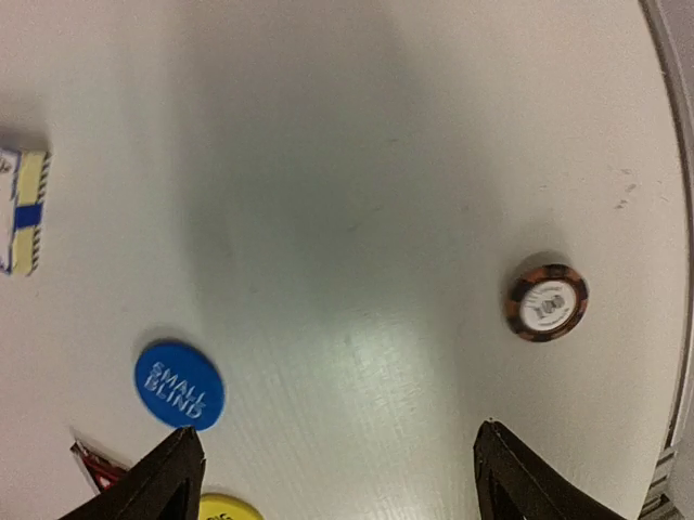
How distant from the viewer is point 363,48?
135 millimetres

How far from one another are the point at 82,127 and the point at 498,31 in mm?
198

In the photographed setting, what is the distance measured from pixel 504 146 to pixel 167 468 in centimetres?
16.1

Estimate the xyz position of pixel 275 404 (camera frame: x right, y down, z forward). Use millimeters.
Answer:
(-30, 69, 169)

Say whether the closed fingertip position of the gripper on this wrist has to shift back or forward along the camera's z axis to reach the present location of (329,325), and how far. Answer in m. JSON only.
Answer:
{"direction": "forward", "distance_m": 0.066}

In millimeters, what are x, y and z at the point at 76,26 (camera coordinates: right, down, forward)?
(-137, -123, 134)

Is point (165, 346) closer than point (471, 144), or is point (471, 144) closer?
point (471, 144)

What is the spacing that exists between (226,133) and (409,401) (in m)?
0.145

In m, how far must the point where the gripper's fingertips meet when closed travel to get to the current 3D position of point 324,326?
0.070

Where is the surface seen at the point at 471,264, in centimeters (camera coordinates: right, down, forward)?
(5.6, 0.2, 15.1)

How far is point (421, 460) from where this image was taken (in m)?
0.173

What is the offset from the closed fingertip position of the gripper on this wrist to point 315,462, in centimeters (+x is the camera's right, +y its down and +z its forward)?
(-1.2, 5.3, 8.2)

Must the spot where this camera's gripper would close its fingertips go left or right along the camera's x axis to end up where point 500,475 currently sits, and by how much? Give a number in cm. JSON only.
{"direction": "right", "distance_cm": 4.1}

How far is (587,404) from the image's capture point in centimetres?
16.3

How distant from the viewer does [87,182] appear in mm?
151

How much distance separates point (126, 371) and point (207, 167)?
116mm

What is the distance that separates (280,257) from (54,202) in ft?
0.416

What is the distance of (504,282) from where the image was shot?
15.2 cm

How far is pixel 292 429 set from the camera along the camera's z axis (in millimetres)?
171

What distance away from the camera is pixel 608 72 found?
0.129 meters

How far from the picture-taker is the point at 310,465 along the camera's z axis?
17.6 cm

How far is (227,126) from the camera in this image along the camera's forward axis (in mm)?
144

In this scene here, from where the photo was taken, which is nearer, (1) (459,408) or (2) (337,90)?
(2) (337,90)

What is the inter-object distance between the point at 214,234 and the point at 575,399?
199 millimetres
